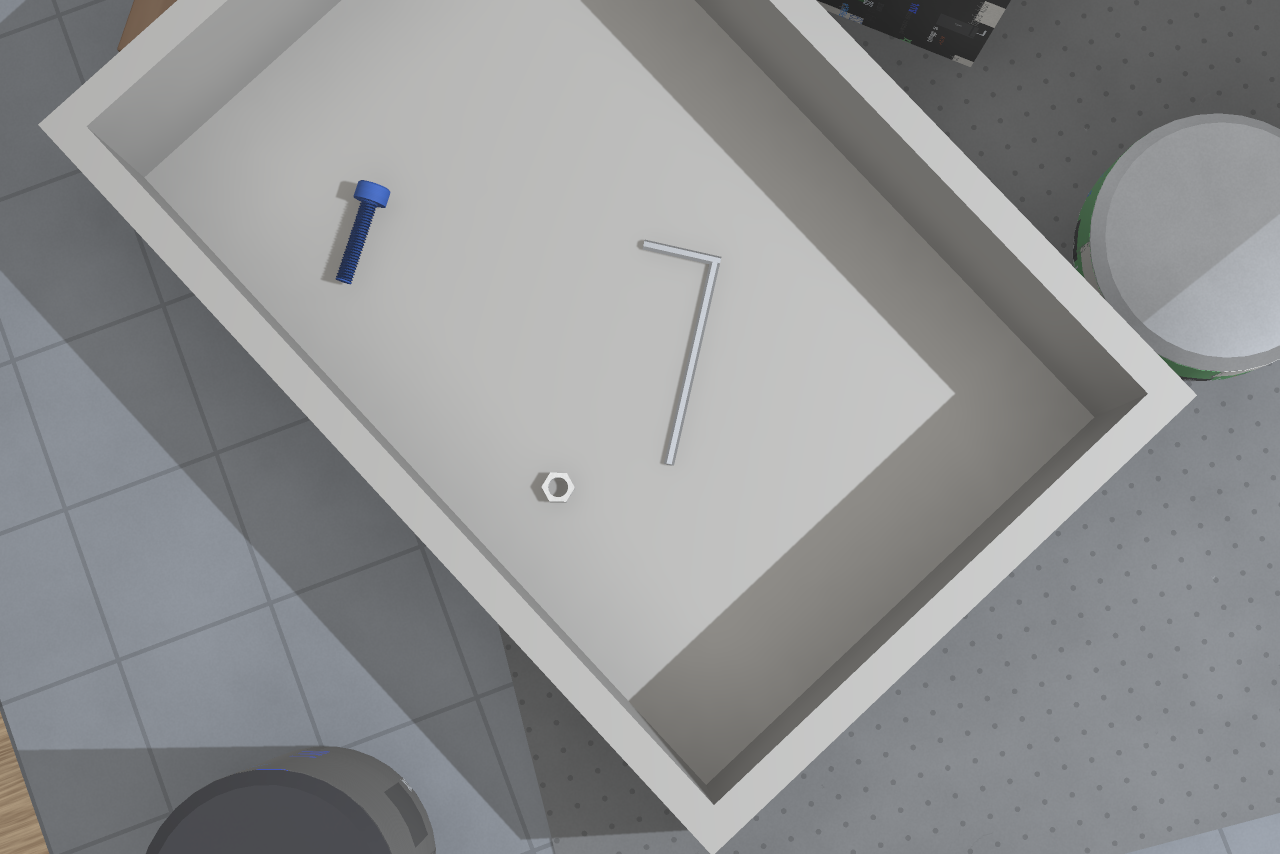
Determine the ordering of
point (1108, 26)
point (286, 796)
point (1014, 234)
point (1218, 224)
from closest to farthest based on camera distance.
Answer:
point (286, 796), point (1014, 234), point (1218, 224), point (1108, 26)

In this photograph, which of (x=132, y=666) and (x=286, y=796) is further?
(x=132, y=666)

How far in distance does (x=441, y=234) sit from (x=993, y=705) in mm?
244

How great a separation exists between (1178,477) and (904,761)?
13.3 cm

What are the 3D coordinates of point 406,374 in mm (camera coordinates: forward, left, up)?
(681, 79, 18)

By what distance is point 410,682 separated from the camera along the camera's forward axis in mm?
675

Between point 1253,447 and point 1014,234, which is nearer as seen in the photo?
point 1014,234

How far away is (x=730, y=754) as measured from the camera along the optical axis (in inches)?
26.34

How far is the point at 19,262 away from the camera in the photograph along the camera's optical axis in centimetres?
68.9

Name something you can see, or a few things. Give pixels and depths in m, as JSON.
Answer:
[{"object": "hex key", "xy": [696, 335], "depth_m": 0.679}]

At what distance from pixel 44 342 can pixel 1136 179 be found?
368 millimetres

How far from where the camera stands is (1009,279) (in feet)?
2.09

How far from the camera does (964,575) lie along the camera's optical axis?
603mm

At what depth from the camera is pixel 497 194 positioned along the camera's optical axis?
0.69 meters

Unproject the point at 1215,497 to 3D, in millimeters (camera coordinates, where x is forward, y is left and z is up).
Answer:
(680, -194, -24)

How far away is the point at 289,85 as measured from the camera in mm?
690

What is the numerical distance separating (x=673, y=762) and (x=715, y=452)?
122 millimetres

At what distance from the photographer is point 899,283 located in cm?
68.4
